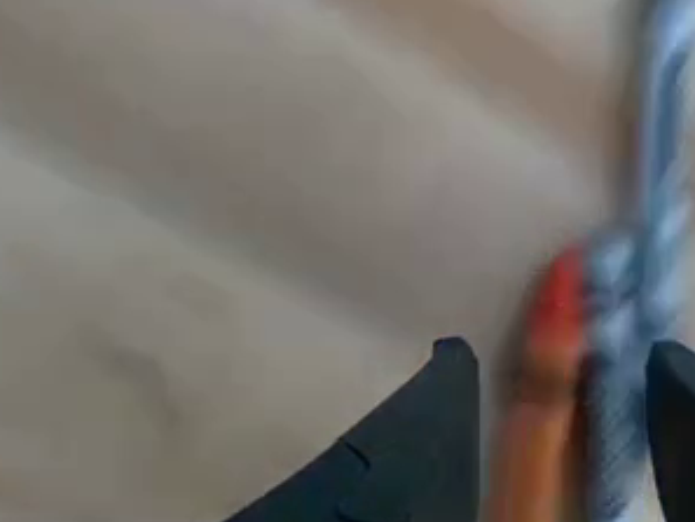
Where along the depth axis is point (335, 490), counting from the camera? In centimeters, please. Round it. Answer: Point (335, 490) sits about 7cm away.
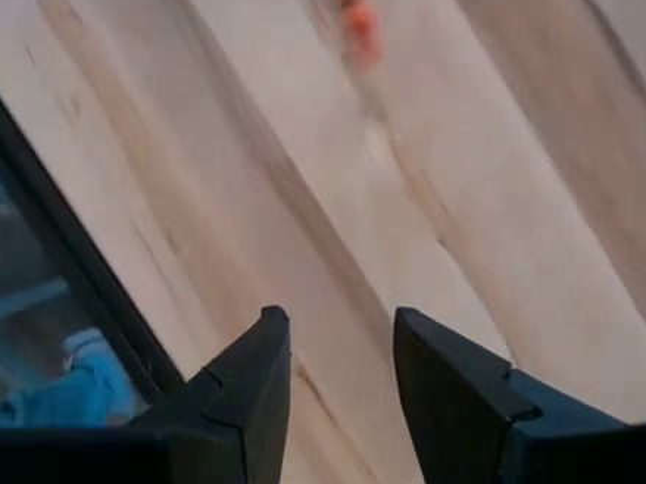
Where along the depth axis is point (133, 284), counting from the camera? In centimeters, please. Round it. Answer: Point (133, 284) sits about 21cm away.
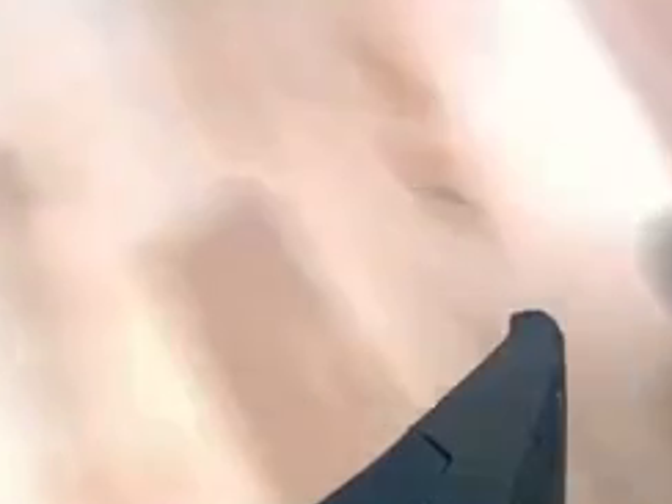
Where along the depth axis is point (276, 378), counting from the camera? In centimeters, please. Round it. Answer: Point (276, 378) sits about 24cm away.
